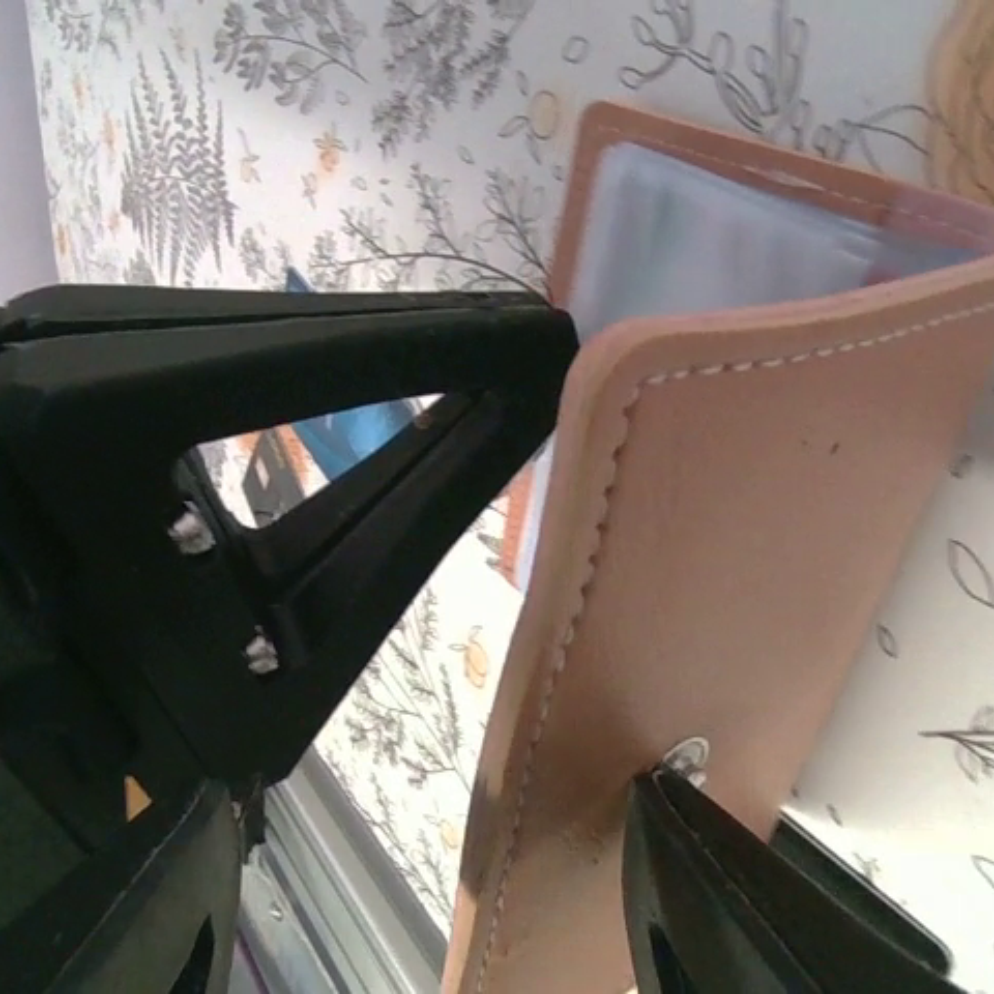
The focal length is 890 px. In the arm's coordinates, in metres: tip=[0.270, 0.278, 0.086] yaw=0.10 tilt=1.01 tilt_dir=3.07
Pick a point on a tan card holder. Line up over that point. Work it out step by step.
Tan card holder: pixel (734, 371)
Going straight down, the gripper lands at: (802, 674)
Offset right in the image ≈ 0.019 m (measured in the arm's xy plane; from this camera angle, the point appears left of the landing spot)
Offset up in the image ≈ 0.049 m
Image right, in the arm's axes = (cos(yaw), sin(yaw)) = (cos(0.10), sin(0.10)) = (0.995, 0.100)
Image up, in the arm's axes = (-sin(yaw), cos(yaw)) = (-0.100, 0.995)
Move = offset right × image right + offset up × image up = 0.019 × (0.995, 0.100) + 0.049 × (-0.100, 0.995) = (0.014, 0.051) m
Target = tip + move = (0.270, 0.278) + (0.014, 0.051) = (0.284, 0.329) m
Distance to move = √(0.014² + 0.051²) = 0.053 m
Lined up before the move (within 0.02 m)? 0.053 ≥ 0.02, so no
